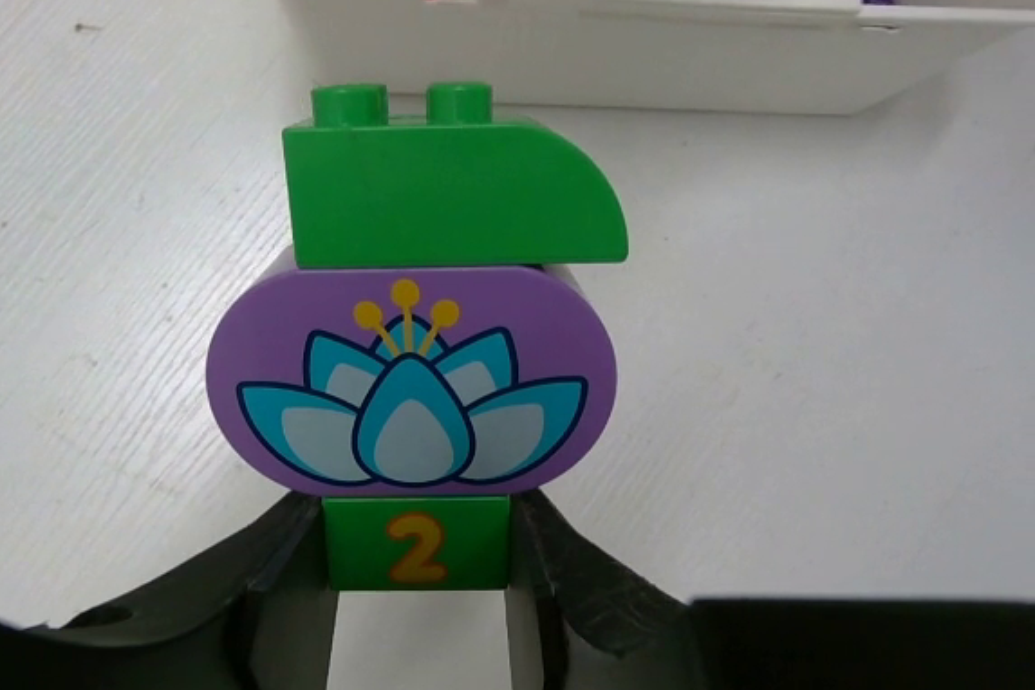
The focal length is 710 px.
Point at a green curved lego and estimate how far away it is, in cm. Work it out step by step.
Position in the image: (454, 190)
Endpoints: (286, 176), (602, 173)
Span in pixels = √((602 − 286)² + (176 − 173)²) = 316 px
Actual span ≈ 4.5 cm
Distance = focal length × actual span ÷ span in pixels = 710 × 4.5 ÷ 316 = 10.1 cm
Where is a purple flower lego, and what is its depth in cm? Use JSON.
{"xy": [412, 382], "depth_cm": 11.0}
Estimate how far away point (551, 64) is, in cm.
26.8
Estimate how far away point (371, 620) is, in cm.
29.9
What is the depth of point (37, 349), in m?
0.288
